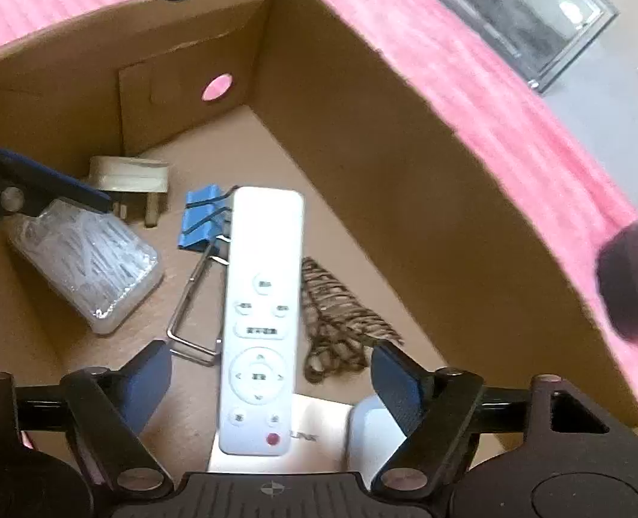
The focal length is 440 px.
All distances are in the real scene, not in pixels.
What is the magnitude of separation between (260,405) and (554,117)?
0.486 m

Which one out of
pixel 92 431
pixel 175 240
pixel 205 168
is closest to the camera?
pixel 92 431

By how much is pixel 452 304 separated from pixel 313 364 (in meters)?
0.090

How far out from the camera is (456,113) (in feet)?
1.343

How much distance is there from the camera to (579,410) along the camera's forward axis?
0.244 ft

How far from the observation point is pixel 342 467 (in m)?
0.241

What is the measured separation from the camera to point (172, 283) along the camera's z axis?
0.263 metres

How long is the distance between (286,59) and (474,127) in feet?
0.742

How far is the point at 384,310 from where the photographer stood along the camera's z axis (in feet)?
0.978

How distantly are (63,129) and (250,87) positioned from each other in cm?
14.6

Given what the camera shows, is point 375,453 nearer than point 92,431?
No

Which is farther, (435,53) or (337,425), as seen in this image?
(435,53)

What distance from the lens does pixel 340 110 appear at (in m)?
0.252

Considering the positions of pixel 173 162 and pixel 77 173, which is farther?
pixel 173 162

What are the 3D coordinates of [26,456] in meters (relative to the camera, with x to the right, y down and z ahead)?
(-0.043, 0.030, 0.052)

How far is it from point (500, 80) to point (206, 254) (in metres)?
0.407

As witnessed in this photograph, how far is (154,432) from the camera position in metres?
0.225

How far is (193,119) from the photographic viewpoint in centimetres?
30.3

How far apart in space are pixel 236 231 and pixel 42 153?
125 millimetres

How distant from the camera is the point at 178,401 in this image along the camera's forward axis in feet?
0.778

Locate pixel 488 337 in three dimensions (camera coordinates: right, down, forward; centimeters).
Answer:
(9.9, 4.6, 24.8)

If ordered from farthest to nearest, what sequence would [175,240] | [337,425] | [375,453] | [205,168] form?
1. [205,168]
2. [175,240]
3. [337,425]
4. [375,453]

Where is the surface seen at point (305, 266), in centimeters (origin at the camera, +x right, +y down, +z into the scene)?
(-0.8, 0.4, 27.9)
